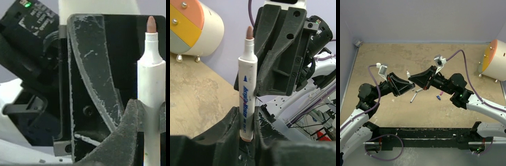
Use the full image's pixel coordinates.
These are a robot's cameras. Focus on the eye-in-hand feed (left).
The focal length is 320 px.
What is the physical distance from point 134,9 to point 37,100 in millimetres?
161

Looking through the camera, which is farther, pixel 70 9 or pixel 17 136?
pixel 17 136

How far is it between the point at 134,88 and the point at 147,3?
1.588 ft

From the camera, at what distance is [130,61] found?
19.9cm

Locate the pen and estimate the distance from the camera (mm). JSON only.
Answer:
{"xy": [150, 69], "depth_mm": 130}

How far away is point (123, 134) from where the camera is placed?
3.91 inches

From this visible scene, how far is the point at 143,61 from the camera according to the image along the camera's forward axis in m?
0.133

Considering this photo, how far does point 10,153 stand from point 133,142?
414mm

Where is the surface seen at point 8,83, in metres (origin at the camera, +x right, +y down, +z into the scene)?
(-0.082, 0.000, 0.391)

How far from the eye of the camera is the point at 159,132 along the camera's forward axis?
0.325 feet

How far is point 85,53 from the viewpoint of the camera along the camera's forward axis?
19.0 cm

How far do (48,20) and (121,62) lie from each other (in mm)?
109

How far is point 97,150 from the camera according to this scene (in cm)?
8.7

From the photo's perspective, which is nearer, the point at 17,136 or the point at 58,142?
the point at 58,142

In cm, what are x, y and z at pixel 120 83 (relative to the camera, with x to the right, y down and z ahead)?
(2.4, 0.0, 19.8)

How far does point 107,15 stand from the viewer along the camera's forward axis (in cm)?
20.4

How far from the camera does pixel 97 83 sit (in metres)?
0.182

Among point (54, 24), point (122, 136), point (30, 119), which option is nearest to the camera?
point (122, 136)
